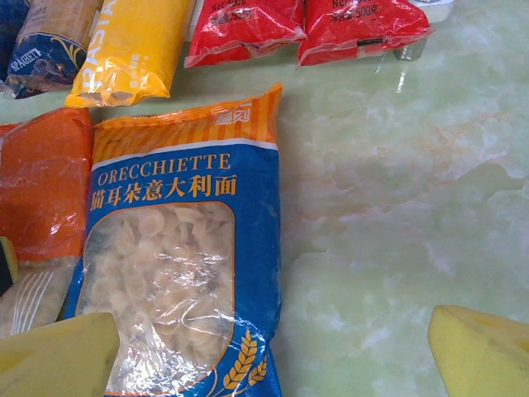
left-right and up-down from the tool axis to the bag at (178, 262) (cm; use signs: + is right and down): [-6.3, 6.2]
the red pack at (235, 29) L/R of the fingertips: left
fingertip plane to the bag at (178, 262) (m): 0.115
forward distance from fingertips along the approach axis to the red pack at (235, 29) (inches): 6.7
